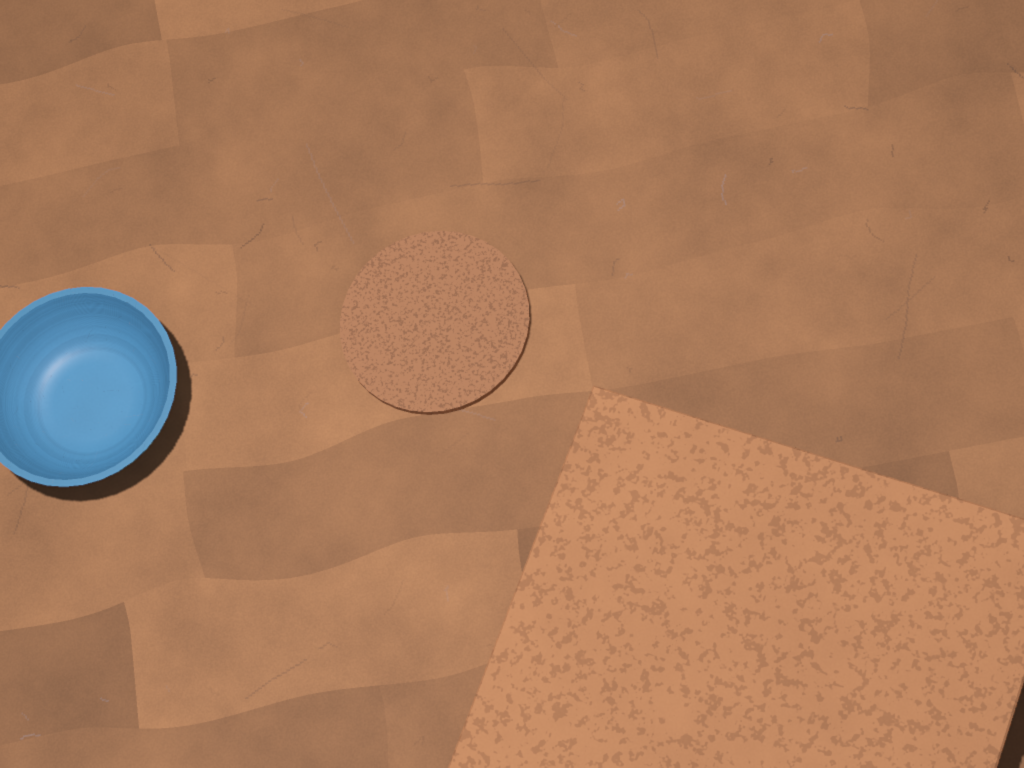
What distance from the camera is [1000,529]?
869 mm

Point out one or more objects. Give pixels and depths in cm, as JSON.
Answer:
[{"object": "bowl", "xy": [82, 385], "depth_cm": 98.6}]

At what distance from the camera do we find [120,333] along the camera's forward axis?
98.5cm

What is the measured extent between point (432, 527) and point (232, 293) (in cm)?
14.8

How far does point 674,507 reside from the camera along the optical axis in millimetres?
894

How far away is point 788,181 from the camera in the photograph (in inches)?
38.06

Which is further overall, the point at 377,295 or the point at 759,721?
the point at 377,295

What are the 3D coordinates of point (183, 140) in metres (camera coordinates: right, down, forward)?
(-0.153, -0.114, 1.023)

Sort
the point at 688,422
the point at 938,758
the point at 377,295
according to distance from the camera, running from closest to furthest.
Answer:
1. the point at 938,758
2. the point at 688,422
3. the point at 377,295

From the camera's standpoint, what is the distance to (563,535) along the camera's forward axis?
35.34 inches

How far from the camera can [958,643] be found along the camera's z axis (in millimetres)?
857

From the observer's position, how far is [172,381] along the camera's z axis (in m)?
0.955

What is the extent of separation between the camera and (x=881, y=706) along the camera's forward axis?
33.63 inches

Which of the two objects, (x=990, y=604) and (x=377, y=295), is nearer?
(x=990, y=604)

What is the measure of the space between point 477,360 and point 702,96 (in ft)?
0.520

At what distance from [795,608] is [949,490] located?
9.1 centimetres

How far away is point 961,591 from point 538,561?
170 mm

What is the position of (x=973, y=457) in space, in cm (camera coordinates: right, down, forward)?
(19.2, 3.1, 91.3)
